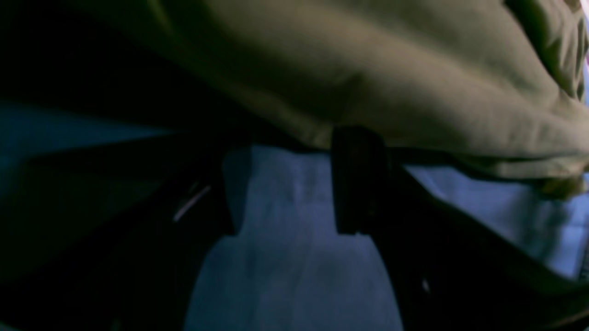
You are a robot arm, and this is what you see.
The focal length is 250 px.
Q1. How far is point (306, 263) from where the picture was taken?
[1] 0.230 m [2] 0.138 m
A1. [2]

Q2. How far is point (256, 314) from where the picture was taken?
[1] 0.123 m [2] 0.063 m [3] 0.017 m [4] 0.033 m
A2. [1]

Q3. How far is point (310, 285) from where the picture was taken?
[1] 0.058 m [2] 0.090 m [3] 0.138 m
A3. [3]

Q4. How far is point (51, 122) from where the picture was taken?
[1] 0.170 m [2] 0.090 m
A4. [2]

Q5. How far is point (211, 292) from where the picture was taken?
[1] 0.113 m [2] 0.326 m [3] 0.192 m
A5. [1]

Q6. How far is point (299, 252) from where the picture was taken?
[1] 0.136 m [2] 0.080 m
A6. [1]

